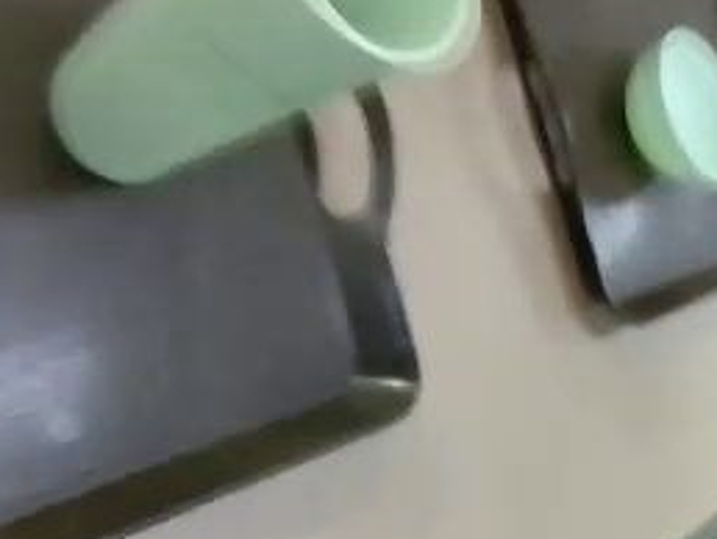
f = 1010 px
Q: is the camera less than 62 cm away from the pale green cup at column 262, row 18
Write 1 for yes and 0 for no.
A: 1
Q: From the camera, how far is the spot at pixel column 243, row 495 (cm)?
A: 46.7 cm.
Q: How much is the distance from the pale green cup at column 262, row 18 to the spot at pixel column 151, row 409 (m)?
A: 0.190 m.
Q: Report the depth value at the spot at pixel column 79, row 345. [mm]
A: 410 mm.
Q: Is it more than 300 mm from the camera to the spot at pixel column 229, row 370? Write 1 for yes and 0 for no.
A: 1
